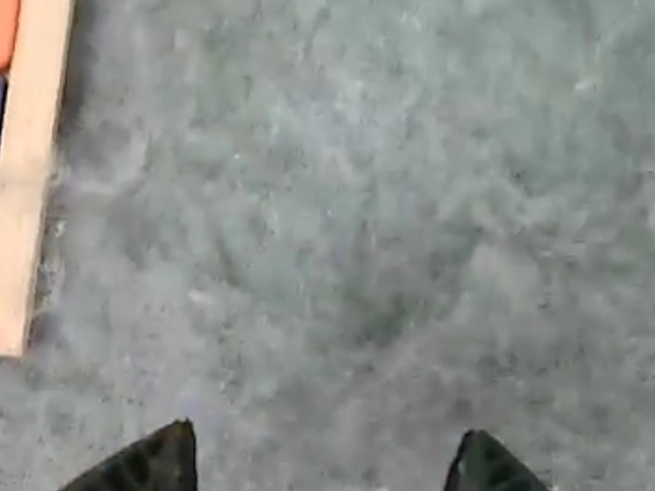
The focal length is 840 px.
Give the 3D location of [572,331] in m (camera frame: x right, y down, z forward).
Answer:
(0.058, 0.021, 0.209)

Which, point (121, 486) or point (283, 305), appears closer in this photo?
point (121, 486)

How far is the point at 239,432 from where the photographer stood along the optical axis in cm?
18.9

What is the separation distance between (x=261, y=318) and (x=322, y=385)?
21 millimetres

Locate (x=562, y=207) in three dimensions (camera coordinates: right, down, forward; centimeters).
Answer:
(5.5, -0.9, 20.8)

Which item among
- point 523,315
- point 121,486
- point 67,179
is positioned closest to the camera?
point 121,486

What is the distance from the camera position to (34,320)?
0.179 meters

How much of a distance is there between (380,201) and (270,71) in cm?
3.9

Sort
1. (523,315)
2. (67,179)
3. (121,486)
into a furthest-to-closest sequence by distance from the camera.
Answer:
(523,315), (67,179), (121,486)

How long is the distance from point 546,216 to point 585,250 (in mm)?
13

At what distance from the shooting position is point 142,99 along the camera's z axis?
184mm

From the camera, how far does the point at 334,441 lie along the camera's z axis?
19.4 cm

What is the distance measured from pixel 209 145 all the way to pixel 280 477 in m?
0.077

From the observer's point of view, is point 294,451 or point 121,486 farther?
point 294,451

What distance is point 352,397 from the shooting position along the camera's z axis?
19.6cm

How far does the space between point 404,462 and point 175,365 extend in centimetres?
5.9

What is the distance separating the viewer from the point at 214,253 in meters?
0.189

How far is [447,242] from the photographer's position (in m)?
0.201

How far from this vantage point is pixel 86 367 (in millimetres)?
182

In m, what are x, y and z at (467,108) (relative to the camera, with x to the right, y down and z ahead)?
(0.032, -0.031, 0.203)

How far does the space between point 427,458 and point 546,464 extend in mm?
30

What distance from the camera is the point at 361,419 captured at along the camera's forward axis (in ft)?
0.644

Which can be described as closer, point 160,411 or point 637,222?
point 160,411
